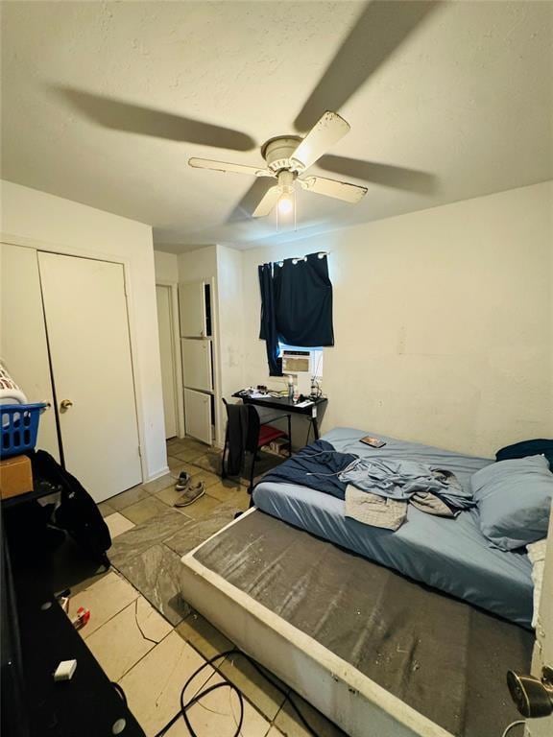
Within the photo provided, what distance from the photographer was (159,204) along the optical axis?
2.29 meters

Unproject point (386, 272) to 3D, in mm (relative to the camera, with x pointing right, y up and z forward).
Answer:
(1062, 932, 2738)

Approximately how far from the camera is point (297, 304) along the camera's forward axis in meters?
3.29

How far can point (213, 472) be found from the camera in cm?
312

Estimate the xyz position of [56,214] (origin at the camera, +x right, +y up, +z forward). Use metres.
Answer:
(-1.67, 1.17, 2.15)

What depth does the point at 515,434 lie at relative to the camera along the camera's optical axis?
2.24 m

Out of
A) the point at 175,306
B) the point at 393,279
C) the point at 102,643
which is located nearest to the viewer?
the point at 102,643

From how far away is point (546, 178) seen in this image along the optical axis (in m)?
1.95

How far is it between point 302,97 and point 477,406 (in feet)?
8.08

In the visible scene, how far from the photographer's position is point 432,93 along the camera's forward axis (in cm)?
124

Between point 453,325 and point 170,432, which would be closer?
point 453,325

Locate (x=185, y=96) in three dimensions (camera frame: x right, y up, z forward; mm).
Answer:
(-399, 1197, 1246)

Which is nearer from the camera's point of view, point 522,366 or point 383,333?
point 522,366

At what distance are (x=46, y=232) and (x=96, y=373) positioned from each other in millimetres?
1125

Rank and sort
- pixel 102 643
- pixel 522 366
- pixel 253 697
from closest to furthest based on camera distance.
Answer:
pixel 253 697 < pixel 102 643 < pixel 522 366

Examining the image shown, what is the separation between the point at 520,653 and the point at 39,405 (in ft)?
6.90

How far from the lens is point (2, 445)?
1.09 metres

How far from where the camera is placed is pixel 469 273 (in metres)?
2.34

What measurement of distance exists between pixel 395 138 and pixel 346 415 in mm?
2369

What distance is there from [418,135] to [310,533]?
229 centimetres

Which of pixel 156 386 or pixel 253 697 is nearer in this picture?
pixel 253 697

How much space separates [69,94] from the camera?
4.04 feet

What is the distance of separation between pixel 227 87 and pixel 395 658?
2389mm
